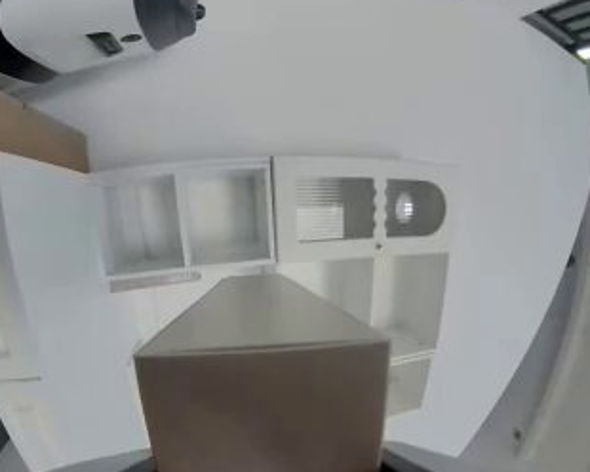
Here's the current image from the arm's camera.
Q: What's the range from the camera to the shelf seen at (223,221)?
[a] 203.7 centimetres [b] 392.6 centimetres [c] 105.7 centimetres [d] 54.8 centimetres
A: c
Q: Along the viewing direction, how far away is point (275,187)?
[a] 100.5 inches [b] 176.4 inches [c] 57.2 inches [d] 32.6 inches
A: d
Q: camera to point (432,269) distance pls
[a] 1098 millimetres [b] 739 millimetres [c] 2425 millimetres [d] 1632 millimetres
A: a
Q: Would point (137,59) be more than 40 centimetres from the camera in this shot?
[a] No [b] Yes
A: b
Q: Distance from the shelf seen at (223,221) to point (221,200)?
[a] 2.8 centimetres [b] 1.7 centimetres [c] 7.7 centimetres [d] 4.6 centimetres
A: c
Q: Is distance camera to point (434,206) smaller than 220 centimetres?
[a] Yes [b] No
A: a
